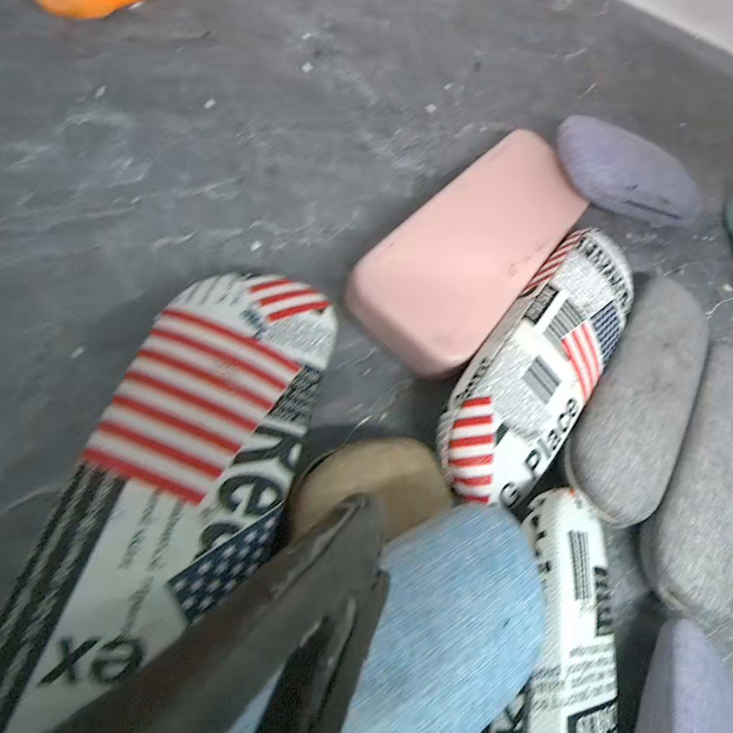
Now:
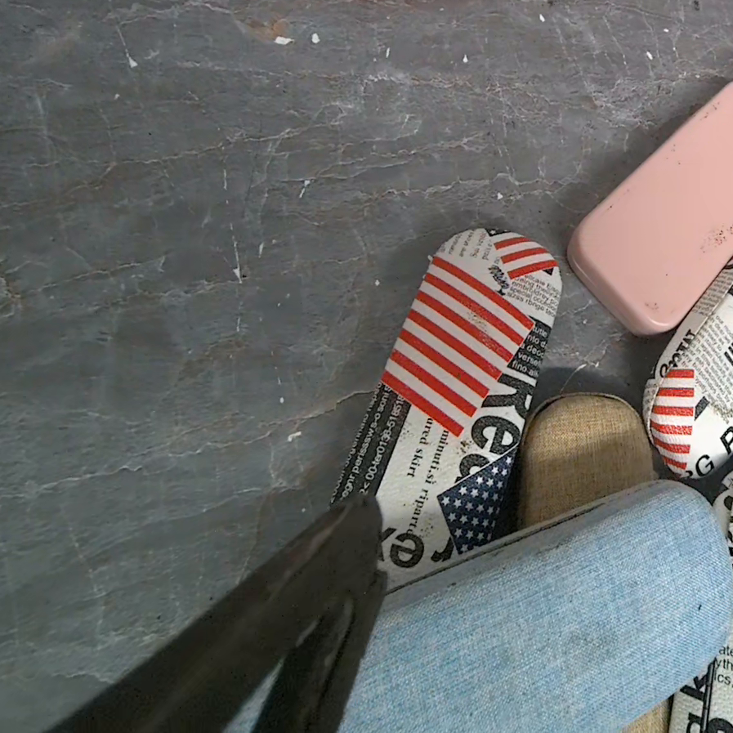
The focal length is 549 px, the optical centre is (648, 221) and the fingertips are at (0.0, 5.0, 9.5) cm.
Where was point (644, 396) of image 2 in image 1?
[438, 432]
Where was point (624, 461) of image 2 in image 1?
[417, 502]
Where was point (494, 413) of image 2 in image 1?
[249, 471]
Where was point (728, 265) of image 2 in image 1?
[522, 294]
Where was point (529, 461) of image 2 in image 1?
[298, 520]
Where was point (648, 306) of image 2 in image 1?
[439, 341]
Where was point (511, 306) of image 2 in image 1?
[271, 350]
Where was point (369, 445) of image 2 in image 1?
[59, 541]
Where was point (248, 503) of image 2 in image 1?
out of view
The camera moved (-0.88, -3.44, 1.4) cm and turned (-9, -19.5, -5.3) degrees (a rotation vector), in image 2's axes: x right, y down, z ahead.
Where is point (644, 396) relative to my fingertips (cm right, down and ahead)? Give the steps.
In image 1: (438, 432)
Lens distortion: small
Corrected for the turn = (438, 432) rotated by (9, 19.5, 5.3) degrees = (626, 317)
Shift in y = 317 - 396 = -79 px
Pixels from centre = 317 - 221 = 96 px
Depth = (focal length * move down - pixels from centre * move ahead) / shift = (549 * (-3.44) - 96 * 1.4) / (-79) = (-1888.56 - 134.4) / (-79) = -2022.96 / (-79) = 25.6 cm
Right of the camera: about -0.2 cm
Down from the camera: about 7.7 cm
Offset = (right, down, depth) - fingertips = (-0.2, 7.7, 25.6) - (0.0, 5.0, 9.5) = (-0.2, 2.7, 16.1) cm
Between the fingers? no
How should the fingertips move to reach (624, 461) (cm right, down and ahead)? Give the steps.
In image 1: (417, 502)
Lens distortion: small
Corrected for the turn = (417, 502) rotated by (9, 19.5, 5.3) degrees = (606, 372)
Shift in y = 372 - 461 = -89 px
Pixels from centre = 372 - 221 = 151 px
Depth = (focal length * move down - pixels from centre * move ahead) / shift = (549 * (-3.44) - 151 * 1.4) / (-89) = (-1888.56 - 211.4) / (-89) = -2099.96 / (-89) = 23.6 cm
Right of the camera: about -1.0 cm
Down from the camera: about 9.7 cm
Offset = (right, down, depth) - fingertips = (-1.0, 9.7, 23.6) - (0.0, 5.0, 9.5) = (-1.0, 4.7, 14.1) cm
Between the fingers? no
